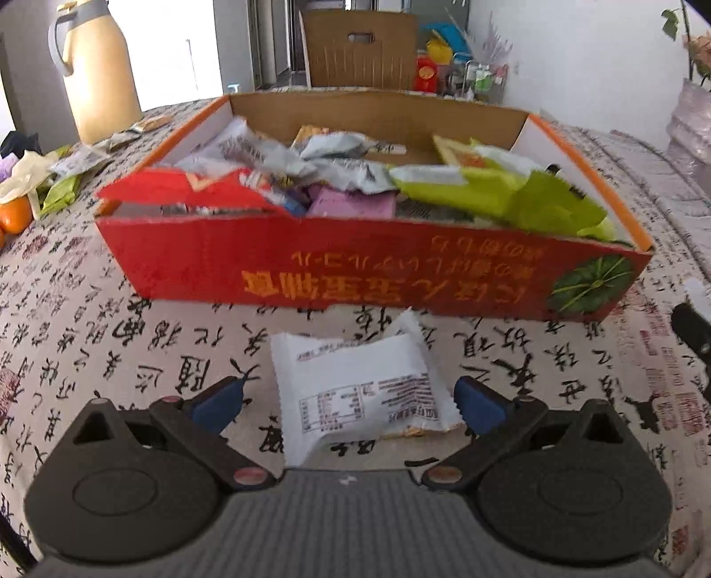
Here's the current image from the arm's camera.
From the viewpoint of this photo, the point at (172, 286) is 179 millimeters away.
When the point at (190, 429) and the point at (311, 346) are compared by camera distance, the farther is the point at (311, 346).
Relative to the camera, the point at (544, 139) sits at a depth of 253 millimeters.
